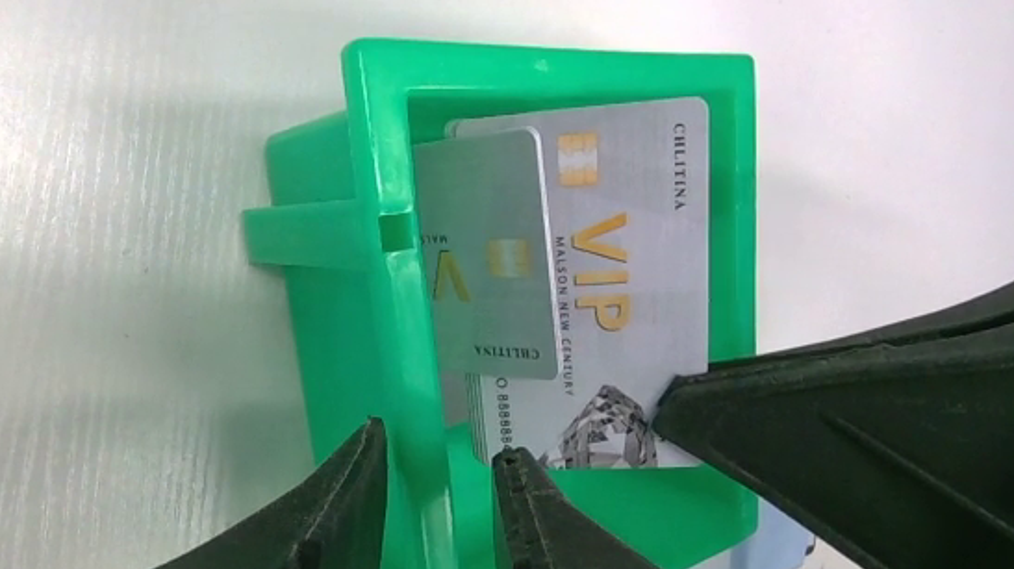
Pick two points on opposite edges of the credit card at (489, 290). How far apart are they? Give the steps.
True size ≈ 5.4 cm
Opposite edges: (475, 138), (497, 374)
Apparent size = √((497 − 475)² + (374 − 138)²) = 237 px
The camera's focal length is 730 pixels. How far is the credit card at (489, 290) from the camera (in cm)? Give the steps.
Distance = focal length × true size / apparent size = 730 × 5.4 / 237 = 16.6 cm
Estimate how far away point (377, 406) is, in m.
0.161
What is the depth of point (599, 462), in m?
0.178
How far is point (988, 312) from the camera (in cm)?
14.8
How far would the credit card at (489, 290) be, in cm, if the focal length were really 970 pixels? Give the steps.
Distance = focal length × true size / apparent size = 970 × 5.4 / 237 = 22.1 cm
